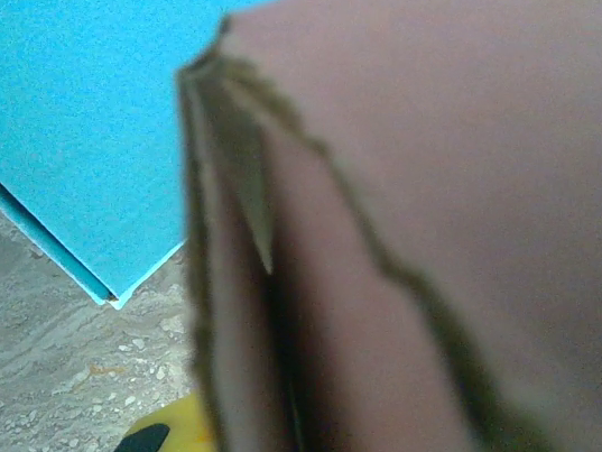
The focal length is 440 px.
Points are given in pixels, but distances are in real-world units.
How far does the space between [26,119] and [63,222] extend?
3.5 cm

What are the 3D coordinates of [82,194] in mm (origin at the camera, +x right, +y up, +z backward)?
(-74, 11, -148)

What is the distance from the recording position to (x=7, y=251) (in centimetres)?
16.5

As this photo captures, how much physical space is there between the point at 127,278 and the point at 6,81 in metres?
0.074

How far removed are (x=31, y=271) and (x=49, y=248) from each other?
32 millimetres

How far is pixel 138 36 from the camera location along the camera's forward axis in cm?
15.6

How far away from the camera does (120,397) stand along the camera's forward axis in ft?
0.608

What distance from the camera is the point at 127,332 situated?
18.6 cm

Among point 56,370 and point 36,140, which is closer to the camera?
point 36,140

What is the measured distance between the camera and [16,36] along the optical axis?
137 millimetres

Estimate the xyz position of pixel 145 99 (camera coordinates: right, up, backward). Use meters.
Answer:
(-0.056, 0.046, -0.157)

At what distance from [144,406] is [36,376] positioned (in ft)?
0.146

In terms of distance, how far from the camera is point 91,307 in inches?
7.05

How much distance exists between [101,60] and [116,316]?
0.332ft

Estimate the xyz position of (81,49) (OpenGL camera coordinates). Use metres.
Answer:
(-0.075, 0.060, -0.147)

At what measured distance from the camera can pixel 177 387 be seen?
0.647 ft

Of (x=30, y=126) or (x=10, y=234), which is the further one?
(x=10, y=234)

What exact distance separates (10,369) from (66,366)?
0.74 inches

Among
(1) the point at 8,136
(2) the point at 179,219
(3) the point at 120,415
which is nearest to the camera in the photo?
(1) the point at 8,136

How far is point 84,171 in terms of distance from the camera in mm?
148

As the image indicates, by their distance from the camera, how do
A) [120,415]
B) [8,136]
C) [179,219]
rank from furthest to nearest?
1. [120,415]
2. [179,219]
3. [8,136]

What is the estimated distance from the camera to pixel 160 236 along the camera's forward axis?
16.1 cm

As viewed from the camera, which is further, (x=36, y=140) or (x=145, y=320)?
(x=145, y=320)
